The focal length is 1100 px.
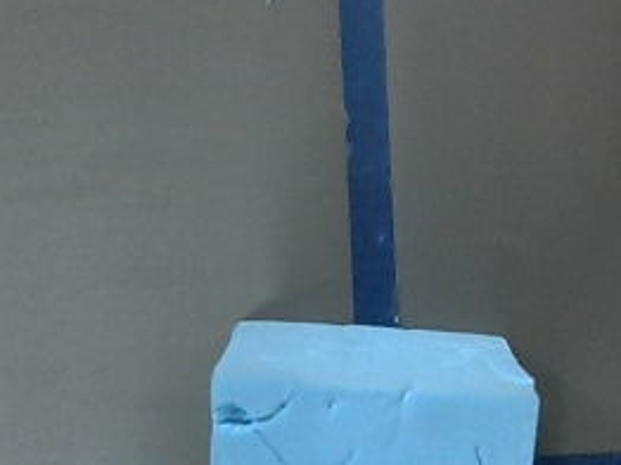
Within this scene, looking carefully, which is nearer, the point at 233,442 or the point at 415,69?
the point at 233,442

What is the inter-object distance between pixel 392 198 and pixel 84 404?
0.283 ft

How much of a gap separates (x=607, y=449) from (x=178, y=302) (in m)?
0.106

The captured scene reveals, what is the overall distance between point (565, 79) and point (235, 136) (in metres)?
0.075

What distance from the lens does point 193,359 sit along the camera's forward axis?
256 mm

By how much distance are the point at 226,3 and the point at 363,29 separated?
3.1 cm

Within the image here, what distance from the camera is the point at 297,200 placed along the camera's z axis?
251mm

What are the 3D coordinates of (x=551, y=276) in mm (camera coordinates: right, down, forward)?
(55, 10, 250)

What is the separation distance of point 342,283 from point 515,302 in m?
0.040

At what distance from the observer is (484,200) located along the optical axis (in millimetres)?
249

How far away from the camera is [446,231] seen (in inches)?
9.84

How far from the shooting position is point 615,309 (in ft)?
0.819

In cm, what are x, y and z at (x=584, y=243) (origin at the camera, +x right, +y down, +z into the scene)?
(6.3, 0.2, 24.9)

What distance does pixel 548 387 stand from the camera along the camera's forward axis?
25.2 cm

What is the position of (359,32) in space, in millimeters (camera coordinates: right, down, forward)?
(11, -45, 247)

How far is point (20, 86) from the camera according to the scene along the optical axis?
25.1 cm

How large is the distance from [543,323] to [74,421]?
111mm

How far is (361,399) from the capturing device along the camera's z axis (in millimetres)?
193

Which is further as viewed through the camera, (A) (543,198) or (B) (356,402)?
(A) (543,198)

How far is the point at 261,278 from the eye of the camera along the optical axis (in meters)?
0.253

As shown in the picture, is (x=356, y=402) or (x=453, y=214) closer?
(x=356, y=402)
